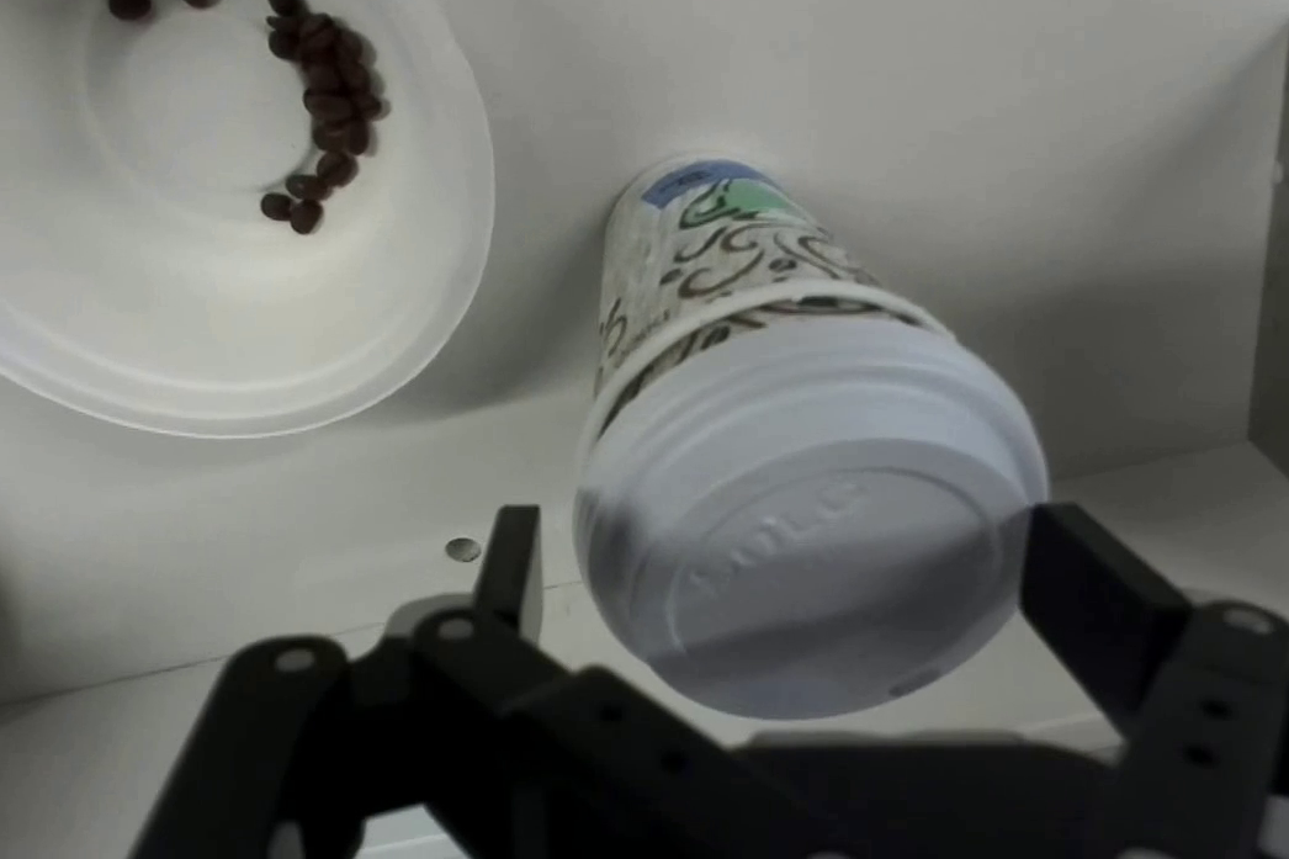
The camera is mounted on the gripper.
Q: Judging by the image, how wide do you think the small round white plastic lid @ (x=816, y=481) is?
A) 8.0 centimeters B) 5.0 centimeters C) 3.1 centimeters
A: A) 8.0 centimeters
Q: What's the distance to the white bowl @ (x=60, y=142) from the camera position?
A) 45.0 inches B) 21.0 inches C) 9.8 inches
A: C) 9.8 inches
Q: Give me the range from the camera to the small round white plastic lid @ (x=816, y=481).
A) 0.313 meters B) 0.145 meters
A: B) 0.145 meters
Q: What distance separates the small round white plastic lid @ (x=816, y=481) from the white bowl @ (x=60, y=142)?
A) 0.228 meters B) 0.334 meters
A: A) 0.228 meters
